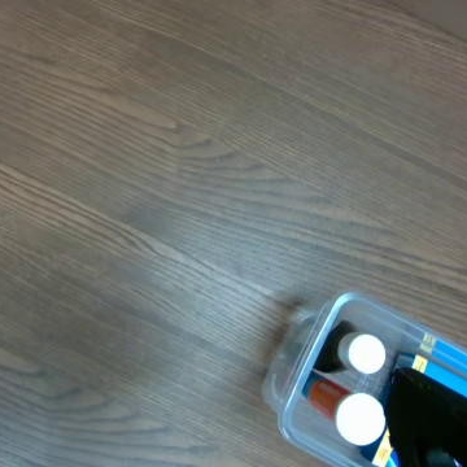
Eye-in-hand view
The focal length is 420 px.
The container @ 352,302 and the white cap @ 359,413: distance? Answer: 0.090m
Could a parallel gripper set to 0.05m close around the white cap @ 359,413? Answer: yes
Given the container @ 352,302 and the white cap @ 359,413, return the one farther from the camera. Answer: the container
